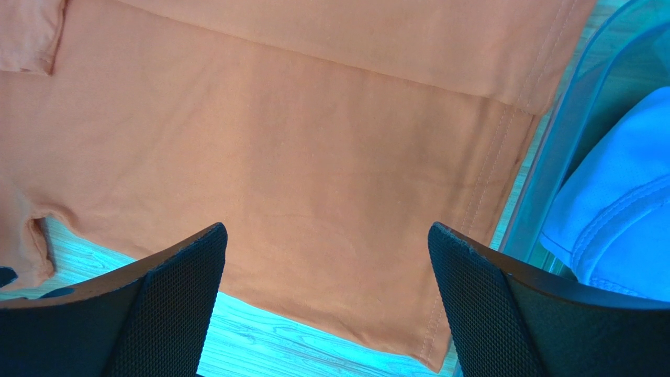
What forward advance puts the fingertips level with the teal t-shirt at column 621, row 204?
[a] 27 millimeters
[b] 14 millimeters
a
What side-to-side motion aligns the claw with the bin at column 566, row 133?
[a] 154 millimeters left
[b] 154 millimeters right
b
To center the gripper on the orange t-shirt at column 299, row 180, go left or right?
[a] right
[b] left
b
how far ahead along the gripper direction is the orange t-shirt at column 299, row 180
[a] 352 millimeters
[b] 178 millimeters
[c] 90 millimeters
c
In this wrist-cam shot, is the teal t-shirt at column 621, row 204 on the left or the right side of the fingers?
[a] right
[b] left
a
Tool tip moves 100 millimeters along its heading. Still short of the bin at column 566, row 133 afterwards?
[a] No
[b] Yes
a
